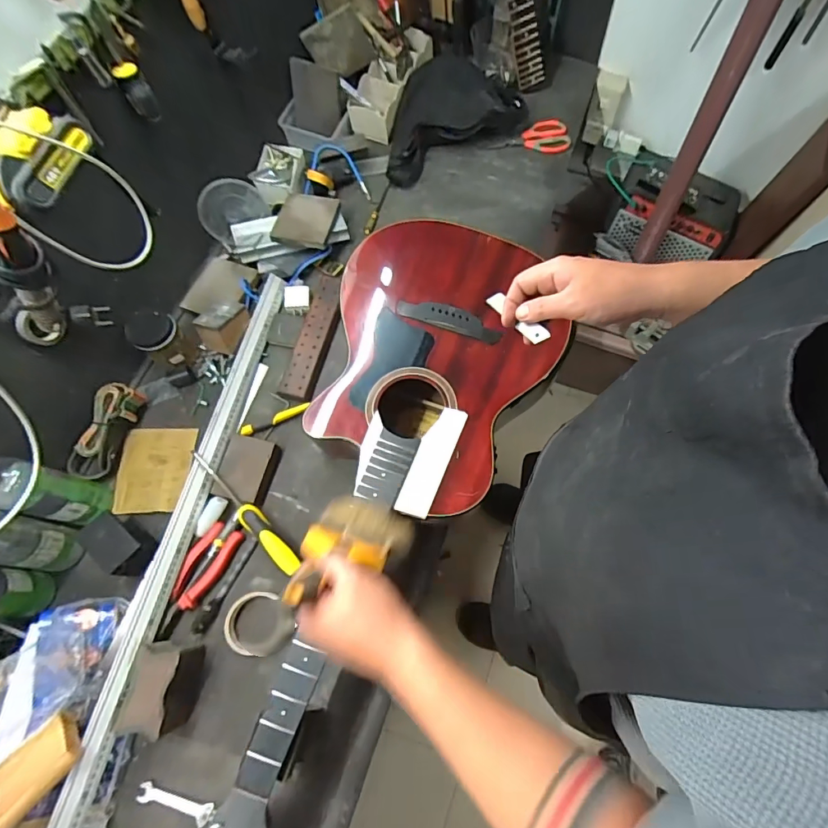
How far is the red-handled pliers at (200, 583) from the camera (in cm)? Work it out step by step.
Edges: (237, 527), (157, 640)
Physical size across the view ≈ 20.4 cm
Size in pixels = √((237 - 157)² + (640 - 527)²) = 138 px
Focal length ≈ 450 px
Distance from the camera = focal length × physical size / size in pixels = 450 × 20.4 / 138 = 66.5 cm
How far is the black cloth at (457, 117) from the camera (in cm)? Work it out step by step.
Edges: (386, 176), (526, 105)
Physical size across the view ≈ 33.3 cm
Size in pixels = √((526 - 386)² + (176 - 105)²) = 157 px
Distance from the camera = focal length × physical size / size in pixels = 450 × 33.3 / 157 = 95.4 cm
